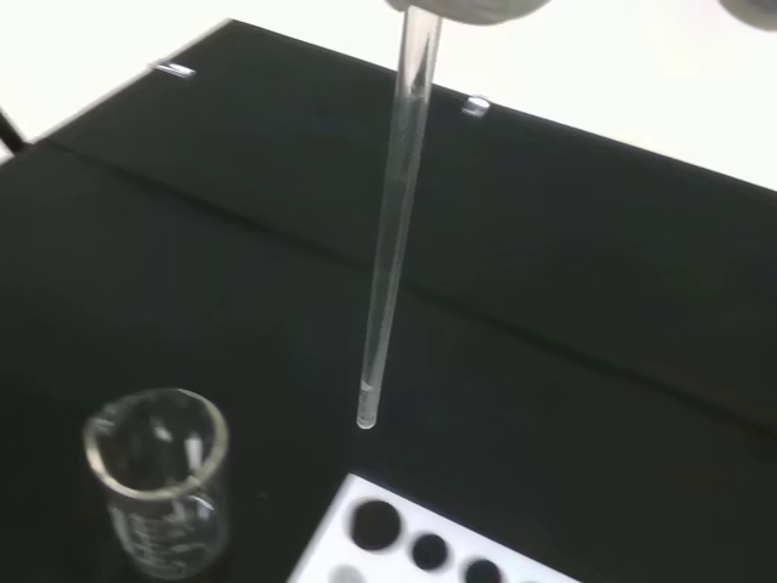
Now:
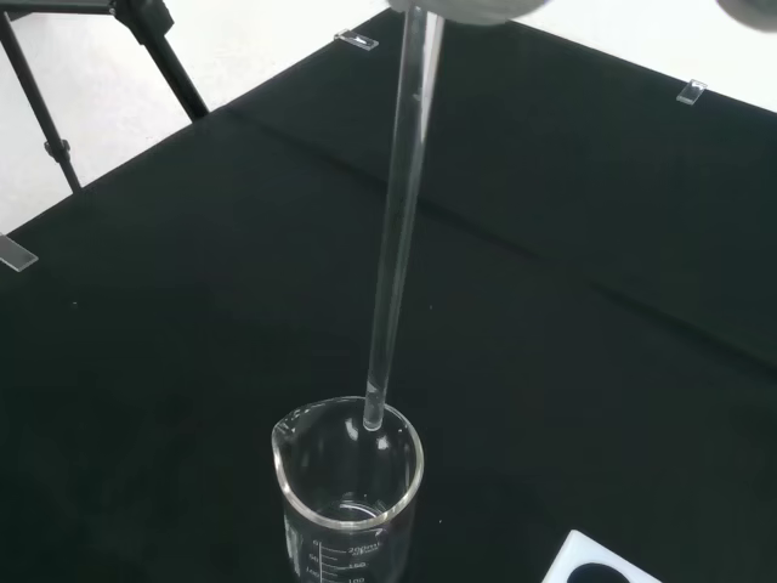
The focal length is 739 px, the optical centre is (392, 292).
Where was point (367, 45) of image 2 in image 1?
[184, 74]
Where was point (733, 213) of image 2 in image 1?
[511, 208]
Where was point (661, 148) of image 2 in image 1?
[452, 156]
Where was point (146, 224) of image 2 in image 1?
out of view
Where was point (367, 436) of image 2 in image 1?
[180, 423]
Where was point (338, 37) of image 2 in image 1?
[153, 66]
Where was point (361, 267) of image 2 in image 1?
[184, 281]
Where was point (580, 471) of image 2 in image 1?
[381, 435]
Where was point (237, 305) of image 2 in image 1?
[63, 325]
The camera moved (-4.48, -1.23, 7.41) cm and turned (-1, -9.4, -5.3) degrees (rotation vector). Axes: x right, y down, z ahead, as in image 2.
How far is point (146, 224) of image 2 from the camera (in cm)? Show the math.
Match in image 1: out of view, so can't triangulate
Depth by eye ~ 59.1 cm
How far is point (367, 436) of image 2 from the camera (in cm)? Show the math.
Match in image 1: (180, 423)
Lens distortion: small
Without the rotation = (180, 423) rotated by (1, 9.4, 5.3) degrees = (297, 392)
Parallax in x = 297 - 367 = -70 px
Pixels from centre = 297 - 392 = -95 px
Depth = (focal length * move right - pixels from centre * move ahead) / parallax = (739 * (-4.48) - (-95) * 7.41) / (-70) = (-3310.72 - (-703.95)) / (-70) = -2606.77 / (-70) = 37.2 cm
